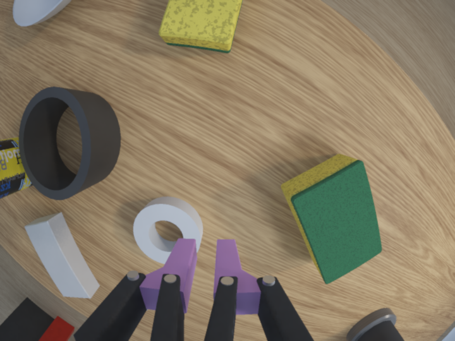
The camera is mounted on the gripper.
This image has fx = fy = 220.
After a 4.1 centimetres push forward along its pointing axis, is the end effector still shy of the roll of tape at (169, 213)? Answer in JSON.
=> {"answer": true}
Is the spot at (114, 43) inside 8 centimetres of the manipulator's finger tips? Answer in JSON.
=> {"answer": false}
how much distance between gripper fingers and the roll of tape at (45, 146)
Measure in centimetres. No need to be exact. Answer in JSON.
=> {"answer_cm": 19}
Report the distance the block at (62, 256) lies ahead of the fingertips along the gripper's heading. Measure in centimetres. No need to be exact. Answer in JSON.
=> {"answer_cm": 6}
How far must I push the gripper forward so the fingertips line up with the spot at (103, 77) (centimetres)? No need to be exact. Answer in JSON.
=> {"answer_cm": 9}
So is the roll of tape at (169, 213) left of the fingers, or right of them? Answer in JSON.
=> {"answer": "left"}
